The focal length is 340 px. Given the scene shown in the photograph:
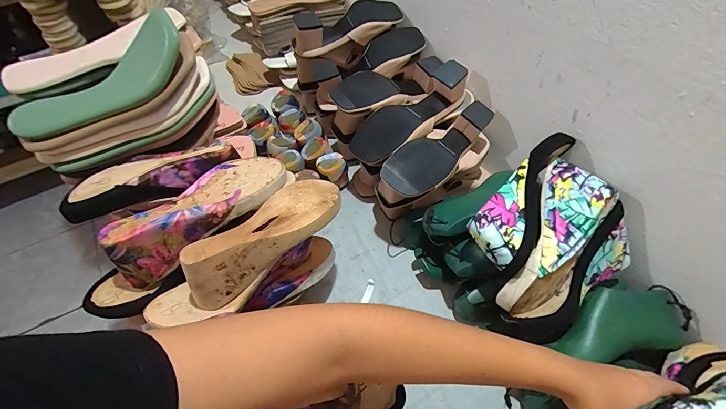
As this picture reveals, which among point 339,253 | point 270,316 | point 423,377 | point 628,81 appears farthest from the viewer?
point 339,253

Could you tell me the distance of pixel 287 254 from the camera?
44.9cm

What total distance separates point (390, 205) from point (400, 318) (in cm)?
32.7

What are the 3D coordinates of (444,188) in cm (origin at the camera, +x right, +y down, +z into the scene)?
(15.5, -2.9, 65.4)

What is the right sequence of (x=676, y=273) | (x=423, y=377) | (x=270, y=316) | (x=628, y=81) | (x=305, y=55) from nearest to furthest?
(x=270, y=316), (x=423, y=377), (x=628, y=81), (x=676, y=273), (x=305, y=55)

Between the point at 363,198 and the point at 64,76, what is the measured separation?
1.636 feet

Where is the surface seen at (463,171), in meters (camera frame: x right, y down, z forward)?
(0.175, -0.058, 0.603)

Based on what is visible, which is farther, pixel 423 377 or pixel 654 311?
pixel 654 311

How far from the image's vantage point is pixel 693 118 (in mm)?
376

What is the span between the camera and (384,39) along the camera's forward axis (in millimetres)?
726

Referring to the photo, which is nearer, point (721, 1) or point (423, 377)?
point (423, 377)

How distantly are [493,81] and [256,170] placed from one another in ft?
1.439

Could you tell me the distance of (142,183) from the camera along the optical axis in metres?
0.444

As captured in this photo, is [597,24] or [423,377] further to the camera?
[597,24]

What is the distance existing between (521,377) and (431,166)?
12.96 inches

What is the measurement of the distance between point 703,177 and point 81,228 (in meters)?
2.135

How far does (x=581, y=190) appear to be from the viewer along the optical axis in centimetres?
46.1

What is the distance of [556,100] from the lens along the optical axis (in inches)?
20.18

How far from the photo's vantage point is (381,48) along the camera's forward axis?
0.735 m

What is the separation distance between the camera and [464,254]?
52.2 cm

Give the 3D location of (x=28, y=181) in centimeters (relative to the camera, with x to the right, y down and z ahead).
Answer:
(-161.4, -11.0, 165.8)

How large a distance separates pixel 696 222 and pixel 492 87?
1.155ft

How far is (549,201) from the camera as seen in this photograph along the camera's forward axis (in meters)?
0.478
